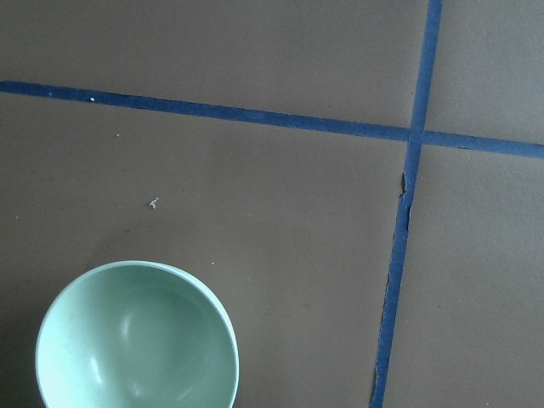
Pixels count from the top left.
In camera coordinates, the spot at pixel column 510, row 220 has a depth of 287 millimetres.
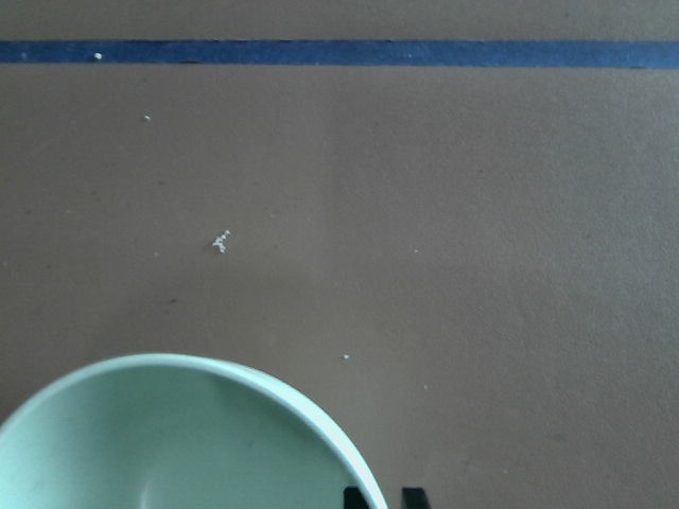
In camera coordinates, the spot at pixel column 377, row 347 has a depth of 182 millimetres.
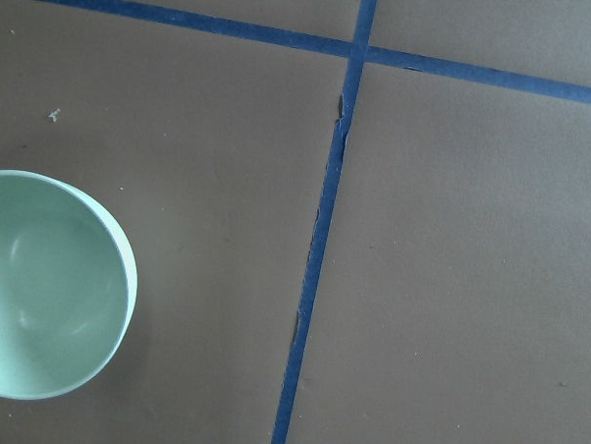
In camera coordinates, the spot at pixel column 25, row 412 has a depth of 328 millimetres.
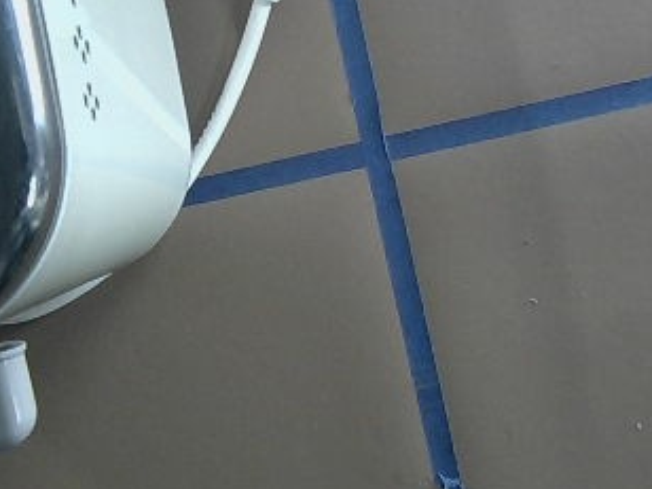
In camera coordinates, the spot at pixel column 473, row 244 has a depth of 372 millimetres.
